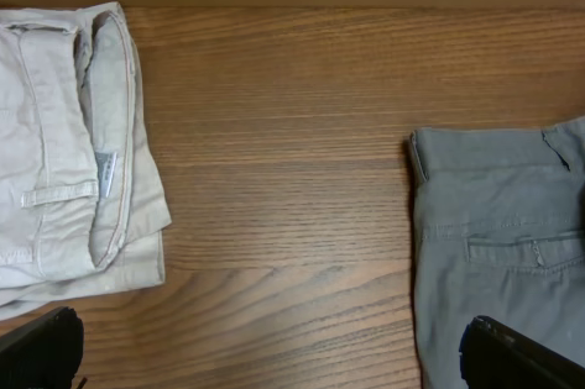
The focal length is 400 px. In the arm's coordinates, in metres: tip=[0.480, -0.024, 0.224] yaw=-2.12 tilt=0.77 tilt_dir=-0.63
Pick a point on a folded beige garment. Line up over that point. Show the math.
Folded beige garment: pixel (3, 151)
Where the gripper would land: (248, 321)
Offset right in the image ~ -0.193 m
Offset up in the image ~ 0.122 m
Image right, in the arm's axes = (cos(yaw), sin(yaw)) = (cos(-2.12), sin(-2.12)) = (-0.522, -0.853)
Image up, in the arm's axes = (-sin(yaw), cos(yaw)) = (0.853, -0.522)
Move = offset right * image right + offset up * image up = -0.193 * (-0.522, -0.853) + 0.122 * (0.853, -0.522) = (0.205, 0.101) m
New position = tip + move = (0.480, -0.024) + (0.205, 0.101) = (0.685, 0.077) m
Length of the move = sqrt(0.205**2 + 0.101**2) = 0.229 m
Already lined up (within 0.02 m)? 0.229 >= 0.02, so no
